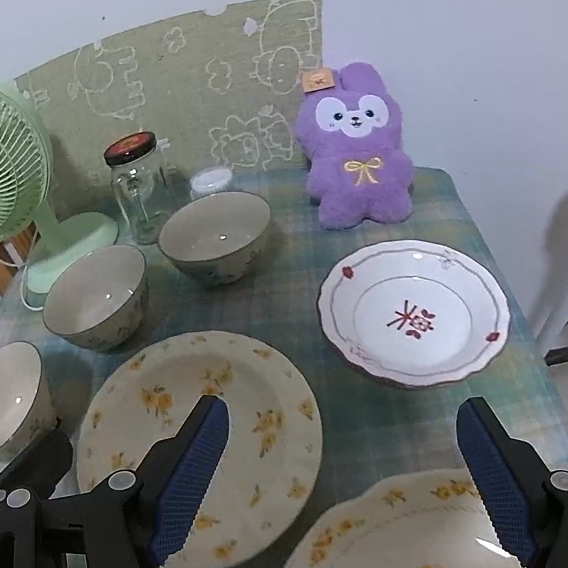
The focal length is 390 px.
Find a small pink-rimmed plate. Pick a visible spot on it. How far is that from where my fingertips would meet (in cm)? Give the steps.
Where the fingertips would meet: pixel (344, 408), depth ≈ 12.9 cm
Small pink-rimmed plate: pixel (412, 311), depth ≈ 37.5 cm
Ahead = object depth − fingertip depth = 37.5 − 12.9 = 24.6 cm
Right of the fingertips ≈ 6.8 cm
Down from the fingertips ≈ -2.7 cm
Distance = √(ahead² + right² + down²) = √(24.6² + 6.8² + (-2.7)²) = 25.7 cm
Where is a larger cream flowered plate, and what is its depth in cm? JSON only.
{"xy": [269, 464], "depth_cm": 26.5}
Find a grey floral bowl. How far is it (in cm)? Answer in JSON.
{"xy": [217, 236], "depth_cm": 42.7}
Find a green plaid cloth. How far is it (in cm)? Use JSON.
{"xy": [380, 431], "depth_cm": 29.8}
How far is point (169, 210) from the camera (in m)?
0.467
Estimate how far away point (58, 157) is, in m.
0.489
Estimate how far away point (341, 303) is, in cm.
36.4
